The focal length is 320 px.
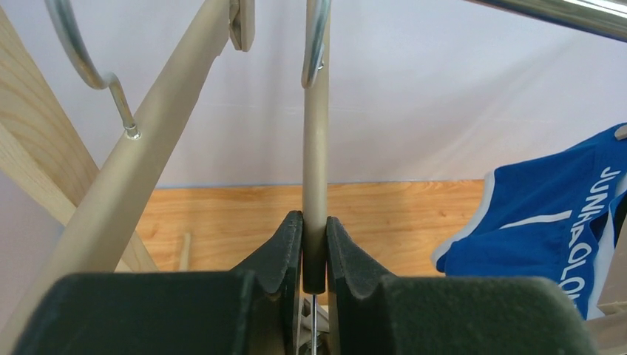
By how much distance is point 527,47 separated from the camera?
1.453ft

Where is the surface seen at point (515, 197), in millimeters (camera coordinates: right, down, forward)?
(216, 18, 347)

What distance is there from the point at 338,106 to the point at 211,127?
0.625ft

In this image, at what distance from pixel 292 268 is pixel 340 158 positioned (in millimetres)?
535

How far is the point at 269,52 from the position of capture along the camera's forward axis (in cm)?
37.5

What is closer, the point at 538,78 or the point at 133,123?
the point at 133,123

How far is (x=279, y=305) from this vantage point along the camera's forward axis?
0.058 m

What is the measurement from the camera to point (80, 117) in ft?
1.345

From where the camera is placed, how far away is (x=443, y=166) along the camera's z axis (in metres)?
0.725

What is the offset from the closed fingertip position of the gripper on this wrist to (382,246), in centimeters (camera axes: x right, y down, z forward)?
(13.1, 11.7, 50.9)

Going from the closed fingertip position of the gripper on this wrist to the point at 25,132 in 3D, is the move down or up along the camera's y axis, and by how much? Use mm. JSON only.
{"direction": "up", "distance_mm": 32}

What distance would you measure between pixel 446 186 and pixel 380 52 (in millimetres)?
487

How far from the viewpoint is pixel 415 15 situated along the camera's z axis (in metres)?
0.367

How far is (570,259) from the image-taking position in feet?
0.767

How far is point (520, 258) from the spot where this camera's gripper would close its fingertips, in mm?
220

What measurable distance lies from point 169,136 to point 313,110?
6.0cm

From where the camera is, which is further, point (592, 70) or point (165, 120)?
point (592, 70)

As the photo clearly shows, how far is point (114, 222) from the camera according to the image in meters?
0.107

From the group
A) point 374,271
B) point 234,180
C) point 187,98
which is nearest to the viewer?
point 374,271

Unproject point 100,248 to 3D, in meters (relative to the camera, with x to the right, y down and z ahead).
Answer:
(-0.071, 0.022, 0.102)

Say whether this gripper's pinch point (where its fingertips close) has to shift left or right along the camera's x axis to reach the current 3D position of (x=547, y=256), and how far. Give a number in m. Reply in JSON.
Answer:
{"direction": "right", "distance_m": 0.185}

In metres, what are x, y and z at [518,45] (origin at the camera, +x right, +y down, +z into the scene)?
(0.276, -0.187, 0.436)

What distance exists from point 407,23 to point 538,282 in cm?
40.1

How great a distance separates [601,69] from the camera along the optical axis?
0.514 meters

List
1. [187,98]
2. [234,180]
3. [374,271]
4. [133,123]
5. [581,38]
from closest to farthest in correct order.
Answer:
[374,271]
[133,123]
[187,98]
[581,38]
[234,180]

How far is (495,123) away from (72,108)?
675mm

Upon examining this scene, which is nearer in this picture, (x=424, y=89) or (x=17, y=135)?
(x=17, y=135)
